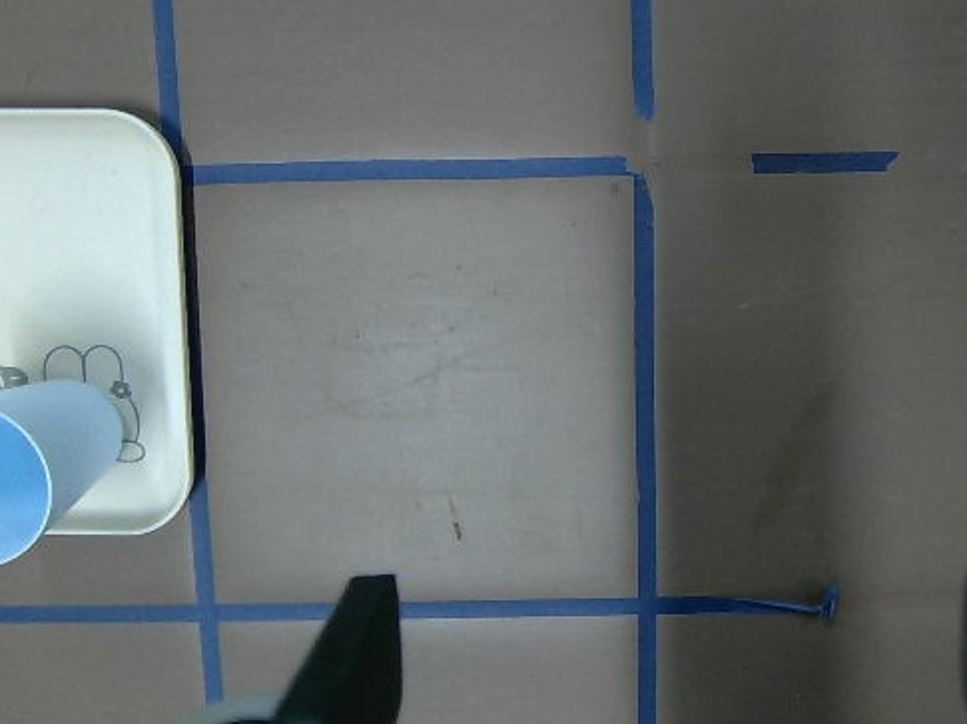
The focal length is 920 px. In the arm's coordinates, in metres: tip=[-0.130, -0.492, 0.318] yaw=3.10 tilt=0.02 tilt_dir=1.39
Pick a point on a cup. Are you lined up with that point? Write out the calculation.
Cup: pixel (44, 437)
Spot straight below the gripper: (640, 283)
Gap right in the picture ≈ -0.272 m
Gap up in the picture ≈ -0.054 m
Picture right, in the arm's axes = (cos(yaw), sin(yaw)) = (cos(3.10), sin(3.10)) = (-0.999, 0.042)
Picture up, in the arm's axes = (-sin(yaw), cos(yaw)) = (-0.042, -0.999)
Move = gap right * picture right + gap up * picture up = -0.272 * (-0.999, 0.042) + (-0.054) * (-0.042, -0.999) = (0.274, 0.043) m
New position = tip + move = (-0.130, -0.492) + (0.274, 0.043) = (0.144, -0.449) m
Length of the move = sqrt(0.274^2 + 0.043^2) = 0.277 m
Lined up (within 0.02 m)? 0.277 >= 0.02, so no
